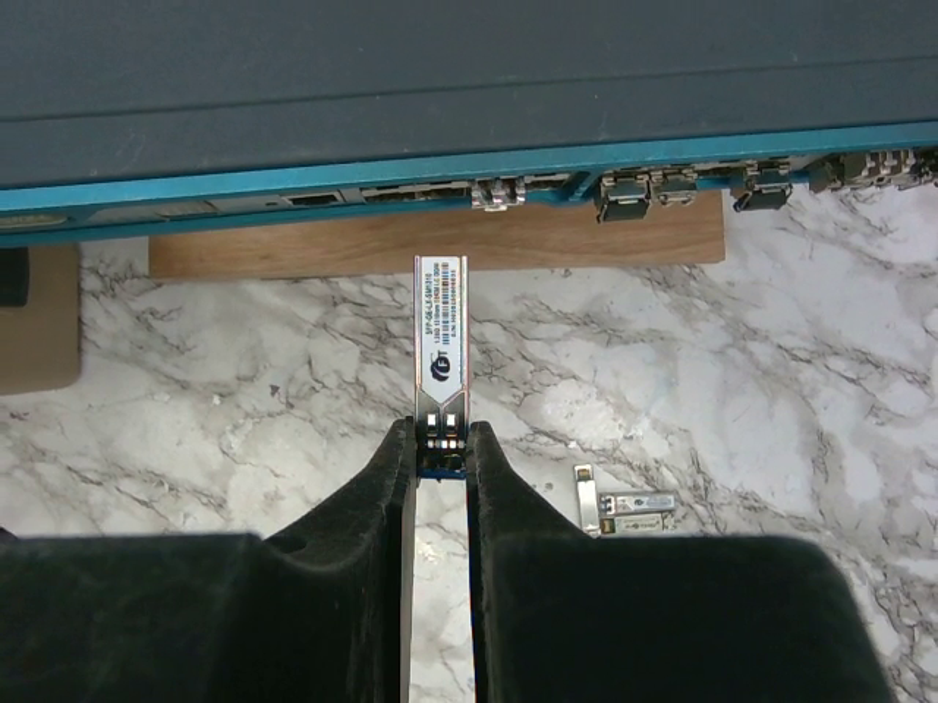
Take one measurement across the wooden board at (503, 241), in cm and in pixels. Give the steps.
Real size ~ 43.8 cm
Endpoints: (149, 267), (721, 226)
Size in pixels = sqrt((721 - 149)**2 + (267 - 226)**2) = 573 px
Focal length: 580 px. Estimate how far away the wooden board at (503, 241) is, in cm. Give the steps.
Distance = focal length * real size / size in pixels = 580 * 43.8 / 573 = 44.3 cm
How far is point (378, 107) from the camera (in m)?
0.137
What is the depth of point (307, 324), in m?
0.447
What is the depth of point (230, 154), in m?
0.135
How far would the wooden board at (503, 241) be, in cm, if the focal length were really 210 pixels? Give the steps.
Distance = focal length * real size / size in pixels = 210 * 43.8 / 573 = 16.1 cm
